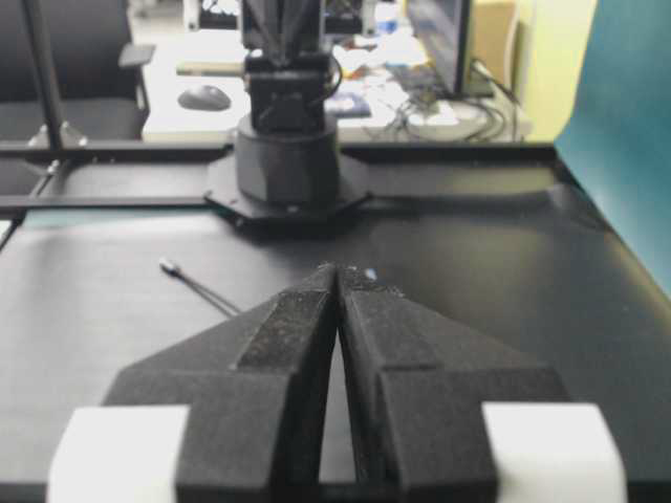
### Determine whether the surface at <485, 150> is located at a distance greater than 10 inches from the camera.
yes

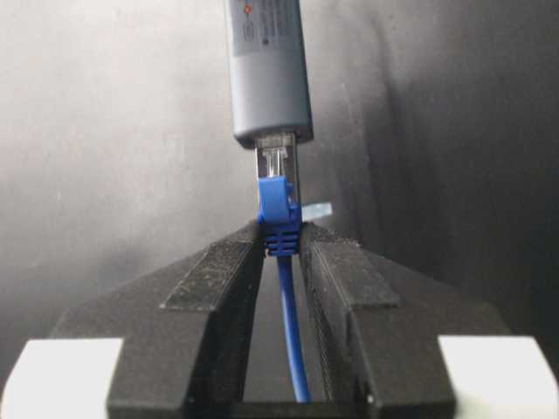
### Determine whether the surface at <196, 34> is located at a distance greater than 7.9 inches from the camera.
yes

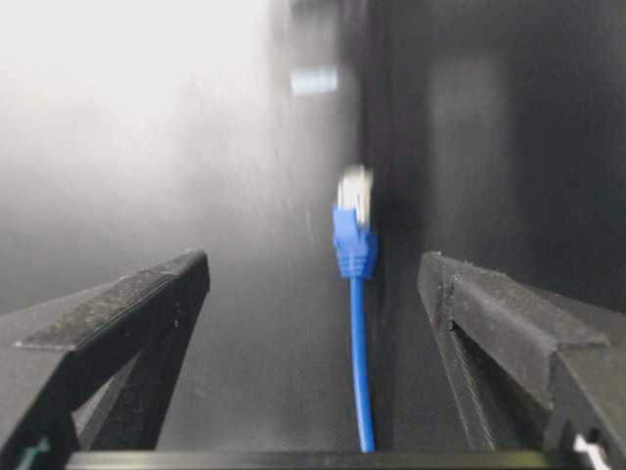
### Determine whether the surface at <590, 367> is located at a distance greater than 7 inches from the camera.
no

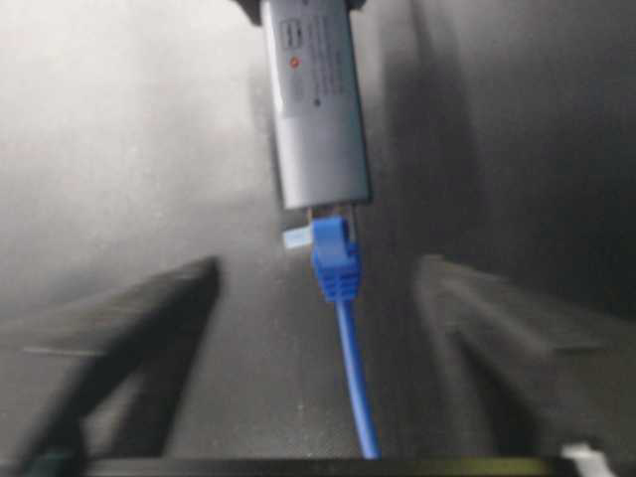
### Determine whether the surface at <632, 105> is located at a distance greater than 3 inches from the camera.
yes

